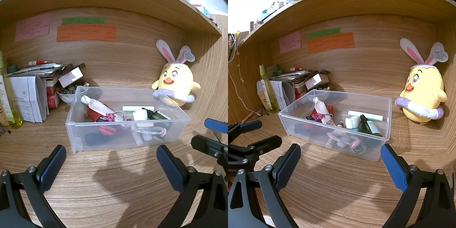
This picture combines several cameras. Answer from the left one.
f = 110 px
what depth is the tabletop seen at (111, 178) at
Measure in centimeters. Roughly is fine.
About 17cm

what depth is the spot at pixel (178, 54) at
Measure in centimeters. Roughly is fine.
About 41cm

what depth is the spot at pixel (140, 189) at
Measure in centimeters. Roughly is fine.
About 15cm

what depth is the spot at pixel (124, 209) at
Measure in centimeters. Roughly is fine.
About 12cm

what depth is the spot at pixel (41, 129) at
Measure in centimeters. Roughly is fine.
About 24cm

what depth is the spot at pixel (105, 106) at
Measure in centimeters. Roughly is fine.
About 28cm

